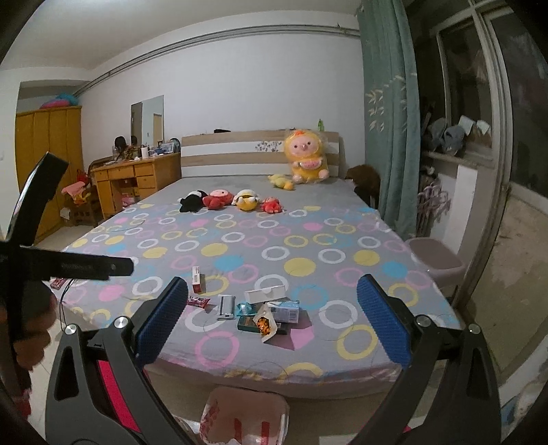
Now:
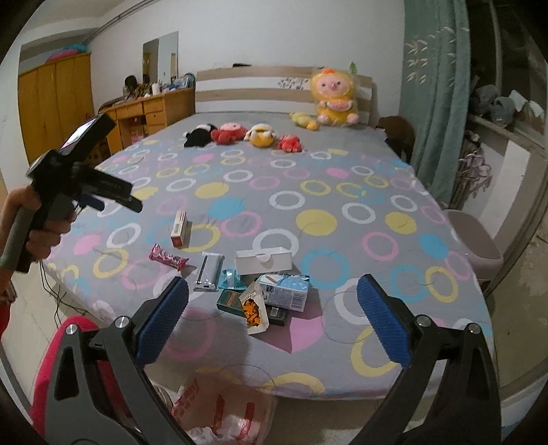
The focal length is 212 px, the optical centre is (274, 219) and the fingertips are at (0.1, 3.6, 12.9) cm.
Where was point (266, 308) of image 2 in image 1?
[274, 320]
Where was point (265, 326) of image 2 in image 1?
[274, 332]
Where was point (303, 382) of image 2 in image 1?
[307, 368]
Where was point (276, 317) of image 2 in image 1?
[280, 328]
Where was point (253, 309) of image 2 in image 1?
[265, 323]
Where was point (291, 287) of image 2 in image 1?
[288, 306]
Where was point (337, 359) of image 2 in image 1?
[327, 351]
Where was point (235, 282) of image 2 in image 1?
[248, 310]
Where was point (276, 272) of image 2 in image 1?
[276, 299]
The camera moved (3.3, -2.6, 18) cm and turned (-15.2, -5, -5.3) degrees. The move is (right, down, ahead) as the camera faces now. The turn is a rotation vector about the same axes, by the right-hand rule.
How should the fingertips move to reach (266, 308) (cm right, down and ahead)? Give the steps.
Match in image 1: (274, 320)
Lens distortion: too large to triangulate
Depth by eye: about 32.3 cm
Right of the camera: about -1.4 cm
Down from the camera: about 14.5 cm
Offset = (right, down, depth) - fingertips = (-1.4, 14.5, 32.3) - (0.1, 3.6, 12.9) = (-1.5, 10.9, 19.4) cm
Would closing now pinch that exact spot? no
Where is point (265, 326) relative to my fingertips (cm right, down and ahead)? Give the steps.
Match in image 1: (274, 332)
Lens distortion: too large to triangulate
Depth by eye: about 26.3 cm
Right of the camera: about -1.3 cm
Down from the camera: about 14.7 cm
Offset = (right, down, depth) - fingertips = (-1.3, 14.7, 26.3) - (0.1, 3.6, 12.9) = (-1.4, 11.1, 13.4) cm
Would closing now pinch that exact spot? no
